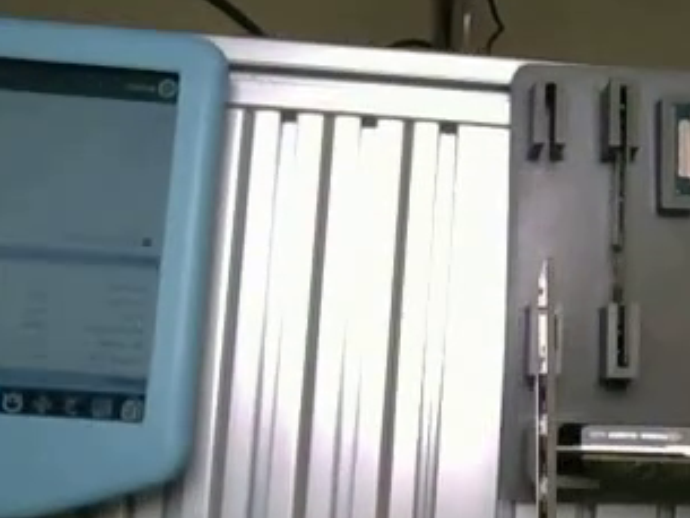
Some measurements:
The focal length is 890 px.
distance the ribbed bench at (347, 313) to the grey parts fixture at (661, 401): 15.9 cm
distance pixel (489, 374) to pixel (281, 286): 11.1 cm
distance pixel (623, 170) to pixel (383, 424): 17.0 cm
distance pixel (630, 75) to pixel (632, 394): 16.1 cm
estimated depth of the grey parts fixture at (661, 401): 40.7 cm
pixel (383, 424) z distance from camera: 42.7 cm
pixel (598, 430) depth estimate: 34.4 cm
